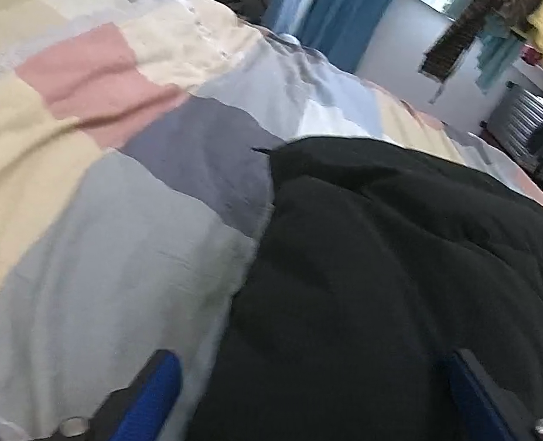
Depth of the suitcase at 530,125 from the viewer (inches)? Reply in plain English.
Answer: From the lens, the suitcase at 530,125 is about 62.9 in away.
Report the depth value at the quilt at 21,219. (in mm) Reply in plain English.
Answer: The quilt at 21,219 sits 216 mm from the camera.
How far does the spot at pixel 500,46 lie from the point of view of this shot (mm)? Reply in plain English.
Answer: The distance from the camera to the spot at pixel 500,46 is 1366 mm.
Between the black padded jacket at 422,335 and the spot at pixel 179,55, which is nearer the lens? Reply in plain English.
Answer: Looking at the spot at pixel 179,55 and the black padded jacket at 422,335, what sits nearer the lens is the black padded jacket at 422,335.
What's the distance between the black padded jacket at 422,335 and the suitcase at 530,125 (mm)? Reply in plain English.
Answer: Measured point to point, the black padded jacket at 422,335 and the suitcase at 530,125 are 2120 mm apart.
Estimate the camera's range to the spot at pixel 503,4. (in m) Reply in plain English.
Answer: Along the camera's viewing axis, the spot at pixel 503,4 is 0.858 m out.
